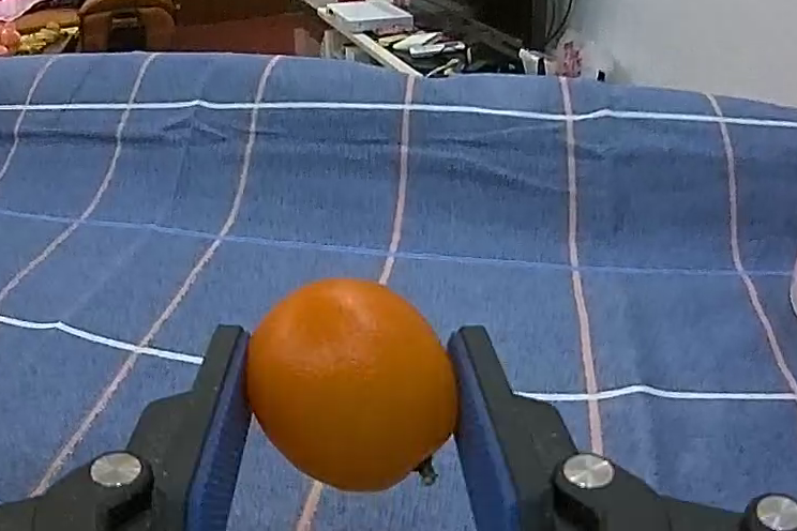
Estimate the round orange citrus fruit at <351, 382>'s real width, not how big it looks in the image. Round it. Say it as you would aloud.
Three centimetres.
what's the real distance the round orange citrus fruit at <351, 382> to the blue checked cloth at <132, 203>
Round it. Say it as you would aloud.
Twenty-nine centimetres.
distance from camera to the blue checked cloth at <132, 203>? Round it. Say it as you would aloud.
Thirty-seven centimetres.
